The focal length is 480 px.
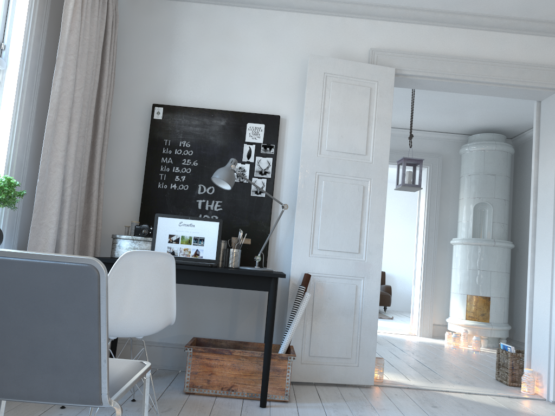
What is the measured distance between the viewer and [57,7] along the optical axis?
309 cm

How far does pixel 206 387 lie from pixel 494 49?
3236 mm

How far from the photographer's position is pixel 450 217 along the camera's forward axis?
6.66 m

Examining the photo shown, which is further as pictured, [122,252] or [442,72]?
[442,72]

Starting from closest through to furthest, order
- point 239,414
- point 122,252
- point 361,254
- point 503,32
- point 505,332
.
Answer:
point 239,414
point 122,252
point 361,254
point 503,32
point 505,332

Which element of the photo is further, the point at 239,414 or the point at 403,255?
the point at 403,255

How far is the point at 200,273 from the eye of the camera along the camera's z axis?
2.79 metres

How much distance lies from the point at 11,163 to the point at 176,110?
48.9 inches

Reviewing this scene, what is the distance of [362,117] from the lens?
139 inches

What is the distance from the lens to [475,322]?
5938mm

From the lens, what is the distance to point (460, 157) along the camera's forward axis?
6738mm

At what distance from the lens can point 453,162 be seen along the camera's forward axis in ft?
22.1

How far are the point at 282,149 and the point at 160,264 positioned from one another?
163cm

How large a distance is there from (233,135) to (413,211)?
7895mm

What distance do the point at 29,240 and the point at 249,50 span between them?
210cm

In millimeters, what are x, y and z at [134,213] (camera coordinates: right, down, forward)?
(-1051, -23, 3535)

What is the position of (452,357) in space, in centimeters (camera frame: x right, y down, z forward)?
(182, 147, 500)

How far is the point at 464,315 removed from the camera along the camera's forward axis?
6.03 m

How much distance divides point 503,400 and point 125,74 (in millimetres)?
3632

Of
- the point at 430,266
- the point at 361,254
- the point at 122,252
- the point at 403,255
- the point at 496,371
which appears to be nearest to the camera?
the point at 122,252

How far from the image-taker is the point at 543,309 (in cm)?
363

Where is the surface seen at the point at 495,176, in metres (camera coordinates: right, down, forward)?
(2.78, -0.51, 6.13)

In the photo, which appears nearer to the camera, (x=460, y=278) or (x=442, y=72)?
(x=442, y=72)
